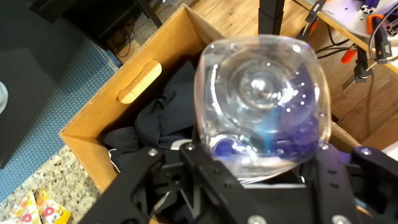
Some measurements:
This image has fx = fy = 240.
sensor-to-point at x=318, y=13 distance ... 20.4 inches
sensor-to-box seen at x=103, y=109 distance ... 18.0 inches
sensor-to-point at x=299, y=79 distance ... 4.9 inches
